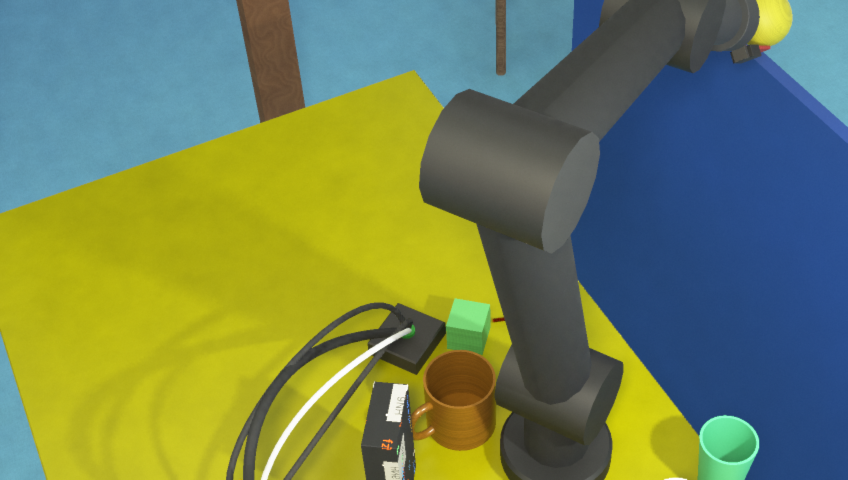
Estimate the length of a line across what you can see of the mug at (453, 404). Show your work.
Real size ~ 12.1 cm
Edges: (453, 350), (453, 449)
Apparent size = 449 - 350 = 99 px
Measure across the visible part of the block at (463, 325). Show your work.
Real size ~ 5.4 cm
Edges: (447, 323), (489, 330)
Apparent size = sqrt((489 - 447)**2 + (330 - 323)**2) = 43 px
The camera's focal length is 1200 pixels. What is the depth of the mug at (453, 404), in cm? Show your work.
Depth = focal length * real size / apparent size = 1200 * 12.1 / 99 = 146.7 cm
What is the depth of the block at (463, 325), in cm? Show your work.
Depth = focal length * real size / apparent size = 1200 * 5.4 / 43 = 150.7 cm
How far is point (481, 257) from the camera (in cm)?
169.3
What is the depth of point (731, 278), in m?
1.90
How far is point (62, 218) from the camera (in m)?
1.79
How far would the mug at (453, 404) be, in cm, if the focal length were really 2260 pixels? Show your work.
Depth = focal length * real size / apparent size = 2260 * 12.1 / 99 = 276.2 cm
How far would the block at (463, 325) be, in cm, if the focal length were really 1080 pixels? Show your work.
Depth = focal length * real size / apparent size = 1080 * 5.4 / 43 = 135.6 cm
